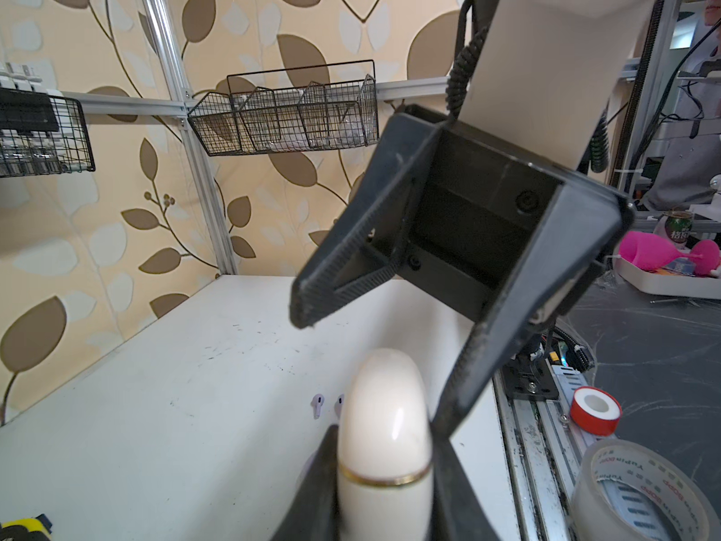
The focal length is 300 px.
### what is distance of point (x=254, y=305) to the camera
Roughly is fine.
72cm

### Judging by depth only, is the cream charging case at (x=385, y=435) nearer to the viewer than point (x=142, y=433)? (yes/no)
Yes

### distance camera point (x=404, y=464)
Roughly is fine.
6cm

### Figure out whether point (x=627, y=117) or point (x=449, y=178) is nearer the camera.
Point (x=449, y=178)

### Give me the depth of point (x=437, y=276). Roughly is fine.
14cm

